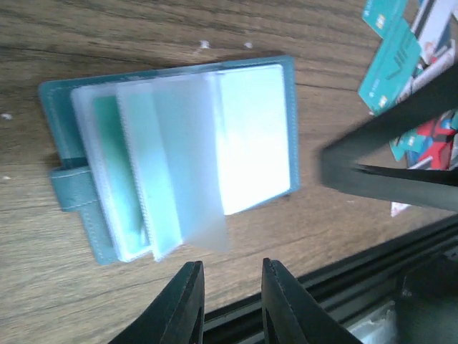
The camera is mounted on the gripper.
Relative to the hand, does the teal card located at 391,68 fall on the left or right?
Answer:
right
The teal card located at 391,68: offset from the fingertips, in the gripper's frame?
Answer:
6.2in right, 2.0in up and 8.8in forward
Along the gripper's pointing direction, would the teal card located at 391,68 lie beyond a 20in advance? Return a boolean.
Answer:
false
